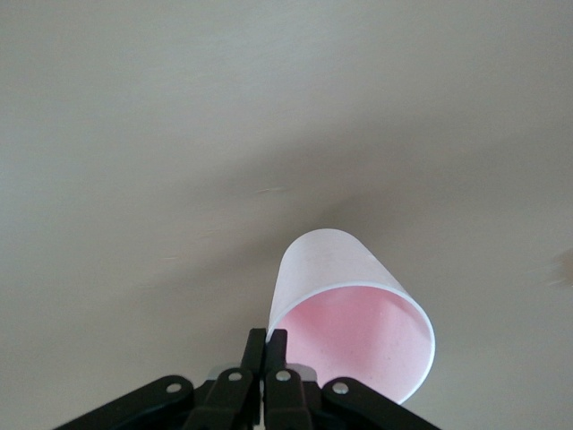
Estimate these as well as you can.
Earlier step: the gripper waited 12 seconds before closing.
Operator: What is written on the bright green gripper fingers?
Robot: The gripper fingers are black rather than bright green, and no writing is visible on them.
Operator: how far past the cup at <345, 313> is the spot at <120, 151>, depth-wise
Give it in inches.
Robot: 2.9 inches
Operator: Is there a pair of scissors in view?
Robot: No, there is no pair of scissors in view.
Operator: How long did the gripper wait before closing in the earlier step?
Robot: 12 seconds
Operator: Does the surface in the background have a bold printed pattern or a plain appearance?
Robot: It has a plain appearance with soft shadows across it.
